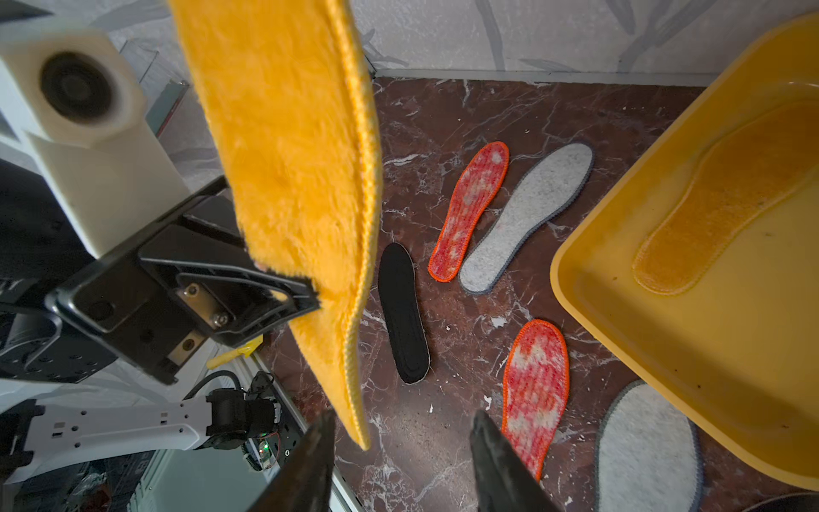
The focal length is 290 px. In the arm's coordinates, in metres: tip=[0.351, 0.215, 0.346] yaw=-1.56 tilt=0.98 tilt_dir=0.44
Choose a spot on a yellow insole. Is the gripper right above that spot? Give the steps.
Yellow insole: at (274, 56)
Spot straight below the gripper: (543, 397)
Gap right in the image ≈ 0.002 m
Gap up in the image ≈ 0.083 m
Image right, in the arm's axes = (cos(yaw), sin(yaw)) = (cos(-1.56), sin(-1.56)) = (0.011, -1.000)
Image up, in the arm's axes = (-sin(yaw), cos(yaw)) = (1.000, 0.011)
Move = gap right * image right + gap up * image up = 0.002 * (0.011, -1.000) + 0.083 * (1.000, 0.011) = (0.083, -0.001) m
Target = tip + move = (0.351, 0.215) + (0.083, -0.001) = (0.434, 0.214) m
Distance to move = sqrt(0.083^2 + (-0.001)^2) = 0.083 m
Lined up (within 0.02 m)? 0.083 >= 0.02, so no
